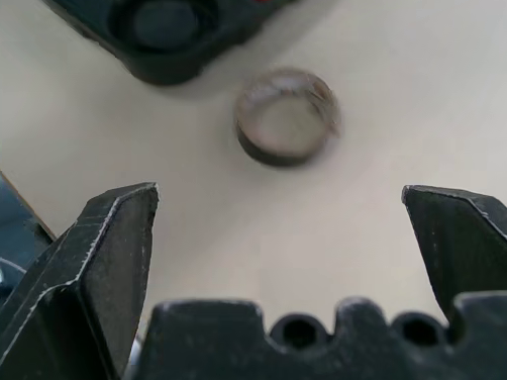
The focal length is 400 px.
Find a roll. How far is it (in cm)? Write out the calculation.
Pixel: (286, 116)
Edges: (241, 145), (329, 87)
Apparent span = sqrt((329 - 241)^2 + (145 - 87)^2) = 105 px
Physical span: about 5.8 cm
Depth = focal length * physical span / apparent span = 400 * 5.8 / 105 = 22.1 cm
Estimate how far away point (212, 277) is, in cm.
18.7
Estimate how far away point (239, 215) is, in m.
0.20
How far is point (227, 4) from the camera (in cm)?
21.7
